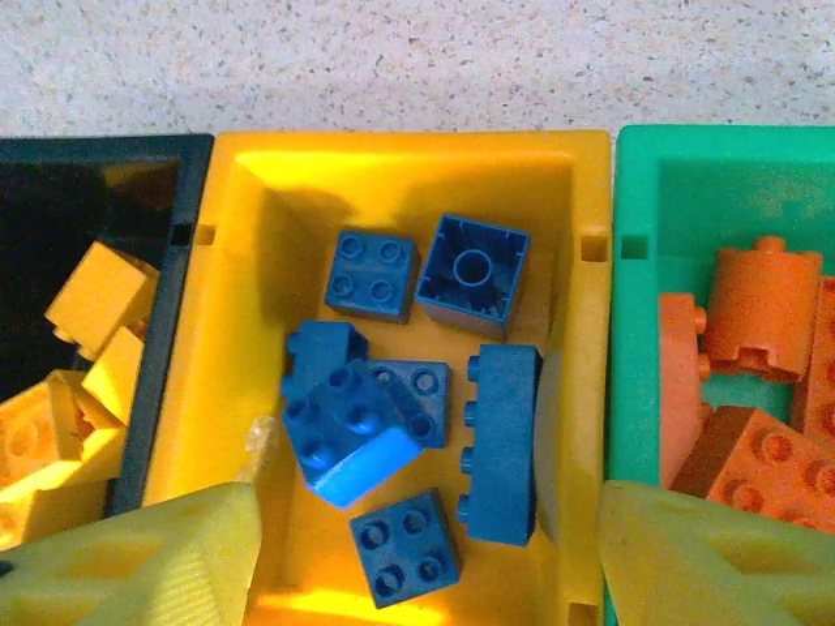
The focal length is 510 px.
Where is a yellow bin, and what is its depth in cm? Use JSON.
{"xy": [282, 194], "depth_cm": 17.7}
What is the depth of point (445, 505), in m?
0.196
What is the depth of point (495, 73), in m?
0.235
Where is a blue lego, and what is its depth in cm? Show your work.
Position in the image: (407, 551)
Endpoints: (391, 505), (421, 594)
Apparent size = sqrt((421 - 391)**2 + (594 - 505)**2) = 94 px
Real size ~ 3.1 cm
Depth = focal length * real size / apparent size = 510 * 3.1 / 94 = 16.8 cm
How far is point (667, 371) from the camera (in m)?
0.163
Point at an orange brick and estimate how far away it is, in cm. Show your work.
Position in the image: (683, 320)
Endpoints: (683, 293), (685, 458)
Apparent size = sqrt((685 - 683)**2 + (458 - 293)**2) = 165 px
Real size ~ 5.3 cm
Depth = focal length * real size / apparent size = 510 * 5.3 / 165 = 16.4 cm
